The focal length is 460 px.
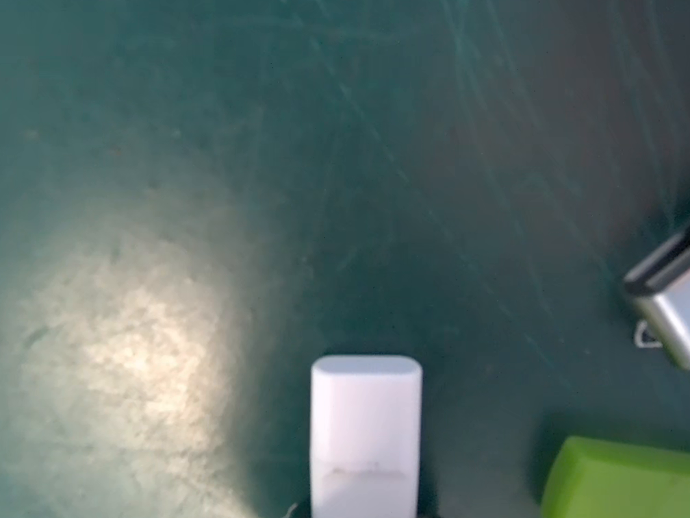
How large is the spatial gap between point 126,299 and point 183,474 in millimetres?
34

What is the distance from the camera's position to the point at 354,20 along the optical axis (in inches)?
2.90

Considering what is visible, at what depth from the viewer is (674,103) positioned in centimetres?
7.8

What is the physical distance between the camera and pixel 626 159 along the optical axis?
0.080 meters

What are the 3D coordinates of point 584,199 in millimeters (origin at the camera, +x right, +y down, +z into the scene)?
(41, -9, 81)

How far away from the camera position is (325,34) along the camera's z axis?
74 millimetres

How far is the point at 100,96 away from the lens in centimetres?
7.3

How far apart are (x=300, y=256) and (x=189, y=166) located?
23 millimetres

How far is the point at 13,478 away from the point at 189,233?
0.058 m

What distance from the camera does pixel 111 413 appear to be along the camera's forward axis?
84mm

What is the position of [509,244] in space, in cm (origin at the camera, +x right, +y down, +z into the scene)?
(2.9, -0.2, 8.1)

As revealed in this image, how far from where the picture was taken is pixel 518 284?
83mm

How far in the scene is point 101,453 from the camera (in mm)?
85

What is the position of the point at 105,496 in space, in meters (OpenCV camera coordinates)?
(-0.047, 0.044, 0.087)

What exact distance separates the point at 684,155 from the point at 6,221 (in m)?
0.114

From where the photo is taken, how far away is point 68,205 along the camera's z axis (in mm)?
76

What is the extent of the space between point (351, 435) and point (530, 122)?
5.8 centimetres

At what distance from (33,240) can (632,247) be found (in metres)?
0.103
